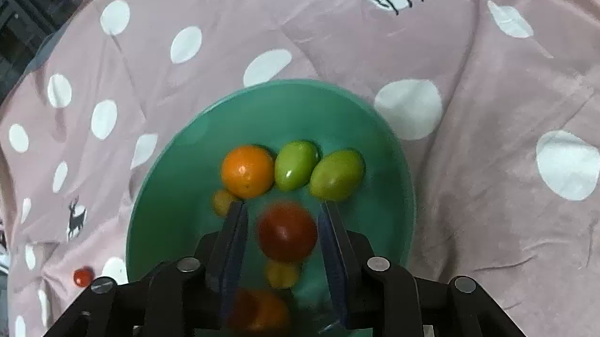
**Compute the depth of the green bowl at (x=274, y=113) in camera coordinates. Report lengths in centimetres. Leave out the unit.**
23.5

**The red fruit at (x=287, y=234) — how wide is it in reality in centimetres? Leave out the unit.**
2.3

